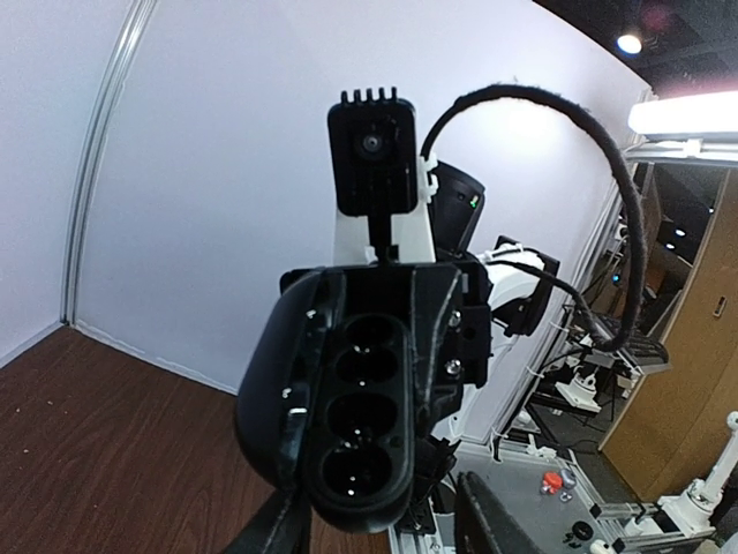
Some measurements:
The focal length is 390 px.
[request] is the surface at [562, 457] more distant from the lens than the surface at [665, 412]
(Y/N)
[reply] N.
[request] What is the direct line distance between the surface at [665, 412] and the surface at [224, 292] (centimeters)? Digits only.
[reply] 286.1
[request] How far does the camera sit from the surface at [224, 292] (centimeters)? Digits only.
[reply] 70.0
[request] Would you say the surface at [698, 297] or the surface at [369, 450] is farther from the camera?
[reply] surface at [698, 297]
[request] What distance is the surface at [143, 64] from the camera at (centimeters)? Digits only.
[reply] 56.9
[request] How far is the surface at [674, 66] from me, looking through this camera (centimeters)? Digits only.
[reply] 181.4
